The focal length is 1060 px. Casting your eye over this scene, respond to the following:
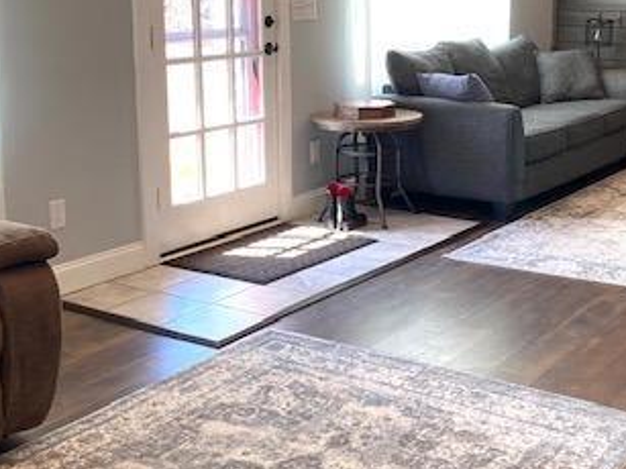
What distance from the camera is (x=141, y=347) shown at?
12.7 feet

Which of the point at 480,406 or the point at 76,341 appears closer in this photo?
the point at 480,406

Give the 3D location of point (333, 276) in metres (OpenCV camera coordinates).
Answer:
(0.09, 0.18, 4.65)

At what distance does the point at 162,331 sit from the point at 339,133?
205 centimetres

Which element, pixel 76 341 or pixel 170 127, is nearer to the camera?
pixel 76 341

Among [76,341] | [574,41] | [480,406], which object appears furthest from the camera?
[574,41]

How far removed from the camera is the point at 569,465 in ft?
9.56

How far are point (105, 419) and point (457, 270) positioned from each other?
6.59 feet

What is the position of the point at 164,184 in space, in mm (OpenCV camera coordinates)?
(-676, -231, 4853)

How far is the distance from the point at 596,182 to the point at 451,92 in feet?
4.59

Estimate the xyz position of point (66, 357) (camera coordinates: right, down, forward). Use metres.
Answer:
(-0.86, 0.43, 3.78)

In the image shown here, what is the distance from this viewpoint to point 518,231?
5.42 m

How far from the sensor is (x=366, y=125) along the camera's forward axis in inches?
210

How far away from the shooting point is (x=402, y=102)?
584 cm

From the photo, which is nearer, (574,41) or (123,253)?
(123,253)

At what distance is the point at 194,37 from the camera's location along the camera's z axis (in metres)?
4.88

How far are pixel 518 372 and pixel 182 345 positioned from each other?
120 centimetres

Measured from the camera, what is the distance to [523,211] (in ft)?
19.1

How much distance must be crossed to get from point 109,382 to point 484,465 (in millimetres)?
1315

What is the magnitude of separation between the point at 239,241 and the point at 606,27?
4.01m

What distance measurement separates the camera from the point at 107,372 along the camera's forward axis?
12.0ft

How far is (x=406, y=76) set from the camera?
19.4ft

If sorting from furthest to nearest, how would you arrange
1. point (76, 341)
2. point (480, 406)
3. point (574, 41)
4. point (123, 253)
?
point (574, 41) > point (123, 253) > point (76, 341) > point (480, 406)
